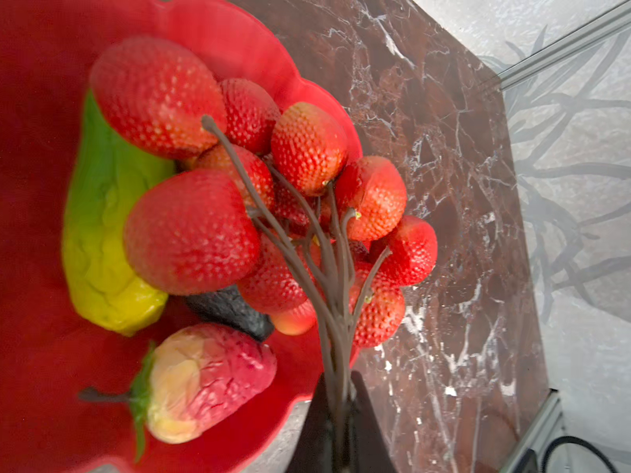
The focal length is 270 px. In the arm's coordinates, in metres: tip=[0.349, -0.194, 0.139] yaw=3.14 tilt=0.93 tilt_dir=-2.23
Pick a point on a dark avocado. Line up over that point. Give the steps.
Dark avocado: at (231, 309)
Where the gripper would land: (257, 356)
Error right in the image ≈ -0.012 m
Error up in the image ≈ 0.024 m
Image right, in the arm's axes = (cos(yaw), sin(yaw)) = (cos(3.14), sin(3.14)) = (-1.000, 0.002)
Image up, in the arm's axes = (-sin(yaw), cos(yaw)) = (-0.002, -1.000)
Move = error right * image right + error up * image up = -0.012 * (-1.000, 0.002) + 0.024 * (-0.002, -1.000) = (0.012, -0.024) m
Goal = tip + move = (0.349, -0.194) + (0.012, -0.024) = (0.361, -0.218) m
Distance to move = sqrt(0.012^2 + (-0.024)^2) = 0.027 m
Lined up before the move (within 0.02 m)? 0.027 >= 0.02, so no
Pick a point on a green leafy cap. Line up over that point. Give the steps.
Green leafy cap: at (142, 388)
Where the gripper would land: (257, 356)
Error right in the image ≈ -0.051 m
Error up in the image ≈ -0.007 m
Image right, in the arm's axes = (cos(yaw), sin(yaw)) = (cos(3.14), sin(3.14)) = (-1.000, 0.002)
Image up, in the arm's axes = (-sin(yaw), cos(yaw)) = (-0.002, -1.000)
Move = error right * image right + error up * image up = -0.051 * (-1.000, 0.002) + (-0.007) * (-0.002, -1.000) = (0.051, 0.007) m
Goal = tip + move = (0.349, -0.194) + (0.051, 0.007) = (0.400, -0.187) m
Distance to move = sqrt(0.051^2 + 0.007^2) = 0.051 m
Lined up before the move (within 0.02 m)? 0.051 >= 0.02, so no
